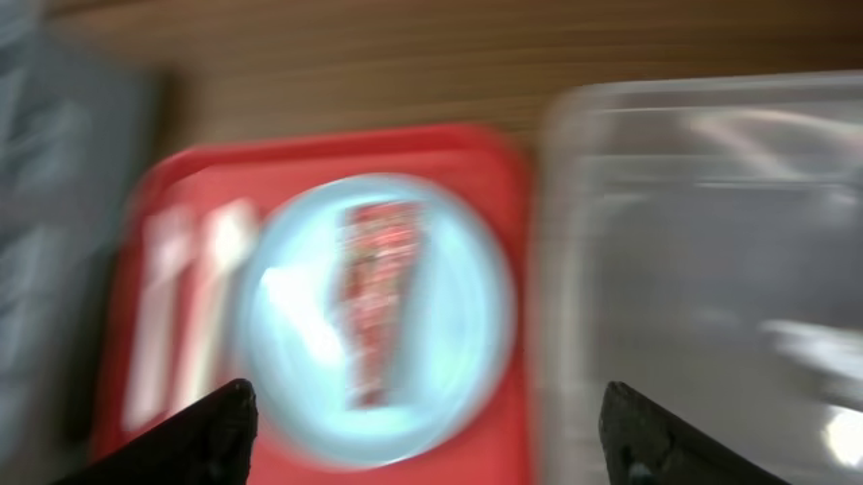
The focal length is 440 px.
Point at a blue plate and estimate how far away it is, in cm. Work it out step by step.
Location: (453, 345)
Endpoints: (332, 184), (421, 451)
Size in pixels = √((421 - 332)² + (451 - 184)²) = 281 px
Real size ≈ 18.6 cm
Distance from the camera = focal length × real size / size in pixels = 440 × 18.6 / 281 = 29.1 cm
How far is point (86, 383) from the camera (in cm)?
32.6
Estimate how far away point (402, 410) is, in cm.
27.1
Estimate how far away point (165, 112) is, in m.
0.371
